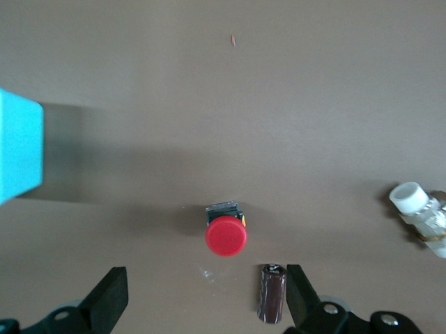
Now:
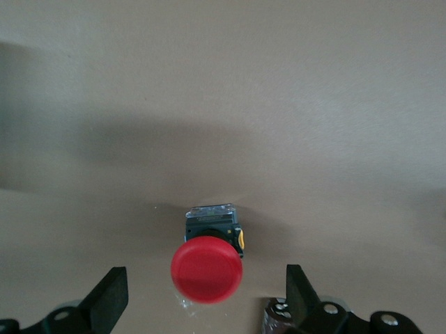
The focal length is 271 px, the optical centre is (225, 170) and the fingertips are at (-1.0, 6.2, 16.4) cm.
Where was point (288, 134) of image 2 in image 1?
[268, 152]
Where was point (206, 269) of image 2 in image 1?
[226, 234]
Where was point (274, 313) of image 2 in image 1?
[268, 271]
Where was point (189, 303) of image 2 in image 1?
[209, 273]
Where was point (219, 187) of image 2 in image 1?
[225, 190]
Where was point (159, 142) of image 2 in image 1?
[183, 163]
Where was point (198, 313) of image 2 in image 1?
[216, 279]
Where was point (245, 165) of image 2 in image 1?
[241, 175]
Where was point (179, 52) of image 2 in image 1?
[194, 105]
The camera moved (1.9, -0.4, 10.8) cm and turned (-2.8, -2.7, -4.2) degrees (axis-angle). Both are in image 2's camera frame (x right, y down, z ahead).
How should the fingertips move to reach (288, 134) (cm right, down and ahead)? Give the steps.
Same point in image 1: (268, 152)
Lens distortion: small
Corrected for the turn = (268, 152) rotated by (2.8, 2.7, 4.2) degrees = (283, 142)
Parallax in y = 142 - 134 = 8 px, too small to triangulate
Depth by eye ≈ 20.5 cm
Right of the camera = (x - centre x) · depth / focal length = (288 - 225) · 20.5 / 271 = 4.8 cm
Down from the camera = (y - centre y) · depth / focal length = (134 - 170) · 20.5 / 271 = -2.7 cm
Offset = (right, down, depth) - fingertips = (4.8, -2.7, 20.5) - (-1.0, 6.2, 16.4) = (5.8, -8.9, 4.1) cm
Between the fingers? no
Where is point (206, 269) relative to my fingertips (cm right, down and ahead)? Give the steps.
Same point in image 1: (226, 234)
Lens distortion: small
Corrected for the turn = (226, 234) rotated by (2.8, 2.7, 4.2) degrees = (235, 221)
Parallax in y = 221 - 269 = -48 px
Pixels from centre = 221 - 170 = 51 px
Depth = (focal length · move down - pixels from centre · move ahead) / parallax = (271 · (-0.4) - 51 · 10.8) / (-48) = (-108.4 - 550.8) / (-48) = -659.2 / (-48) = 13.7 cm
Right of the camera = (x - centre x) · depth / focal length = (206 - 225) · 13.7 / 271 = -1.0 cm
Down from the camera = (y - centre y) · depth / focal length = (269 - 170) · 13.7 / 271 = 5.0 cm
Offset = (right, down, depth) - fingertips = (-1.0, 5.0, 13.7) - (-1.0, 6.2, 16.4) = (0.0, -1.2, -2.7) cm
Between the fingers? maybe
